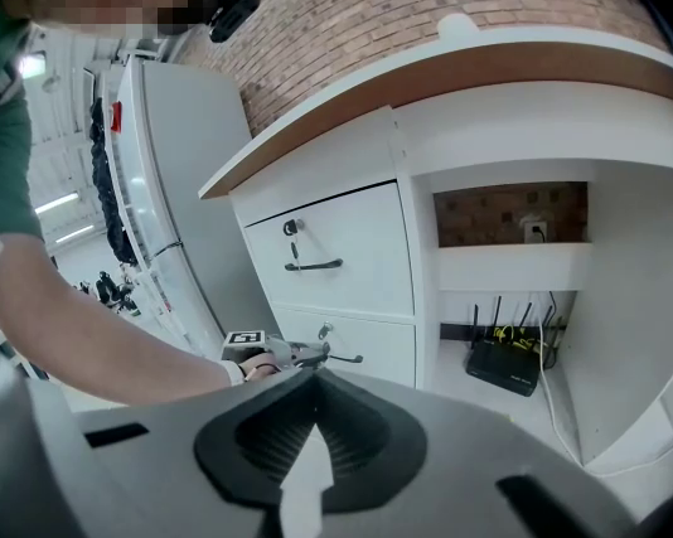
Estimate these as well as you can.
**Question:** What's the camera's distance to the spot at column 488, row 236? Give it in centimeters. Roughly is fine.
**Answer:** Around 60 cm.

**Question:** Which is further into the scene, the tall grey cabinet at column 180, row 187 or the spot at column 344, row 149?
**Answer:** The tall grey cabinet at column 180, row 187 is the farther one.

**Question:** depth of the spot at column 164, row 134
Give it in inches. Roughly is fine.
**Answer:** Somewhere near 17 in.

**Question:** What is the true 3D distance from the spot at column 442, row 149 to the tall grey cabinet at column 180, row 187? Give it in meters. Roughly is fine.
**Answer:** approx 0.75 m

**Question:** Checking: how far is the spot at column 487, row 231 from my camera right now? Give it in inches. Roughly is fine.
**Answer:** Around 23 in.

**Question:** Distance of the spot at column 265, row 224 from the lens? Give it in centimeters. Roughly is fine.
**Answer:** Close to 32 cm.

